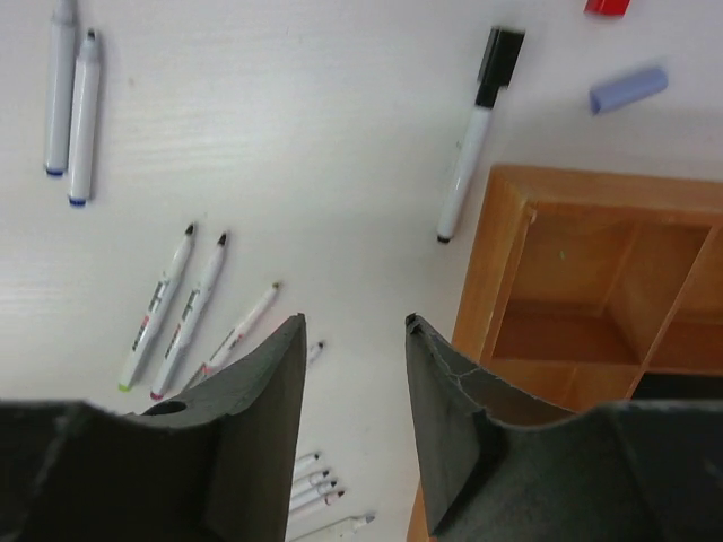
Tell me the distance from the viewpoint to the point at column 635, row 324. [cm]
23.4 centimeters

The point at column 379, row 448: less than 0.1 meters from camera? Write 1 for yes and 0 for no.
0

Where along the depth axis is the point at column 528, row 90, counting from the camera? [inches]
8.1 inches

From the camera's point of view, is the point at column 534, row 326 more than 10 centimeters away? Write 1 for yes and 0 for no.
1

